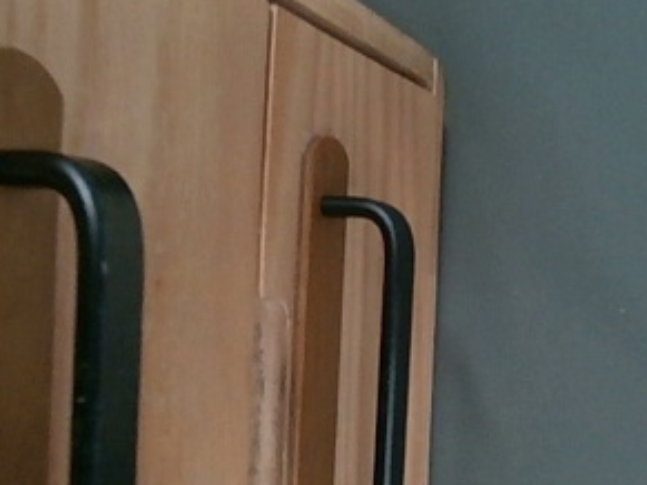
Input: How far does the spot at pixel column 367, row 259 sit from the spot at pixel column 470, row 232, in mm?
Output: I'd say 97 mm.
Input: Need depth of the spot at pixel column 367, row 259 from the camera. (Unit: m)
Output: 0.34 m or so.
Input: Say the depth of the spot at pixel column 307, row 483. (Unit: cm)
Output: It's roughly 31 cm from the lens.
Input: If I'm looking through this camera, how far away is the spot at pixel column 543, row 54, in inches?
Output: The depth is 16 in.
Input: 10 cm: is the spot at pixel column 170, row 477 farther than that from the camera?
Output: yes
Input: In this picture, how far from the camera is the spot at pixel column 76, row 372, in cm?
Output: I'd estimate 16 cm.
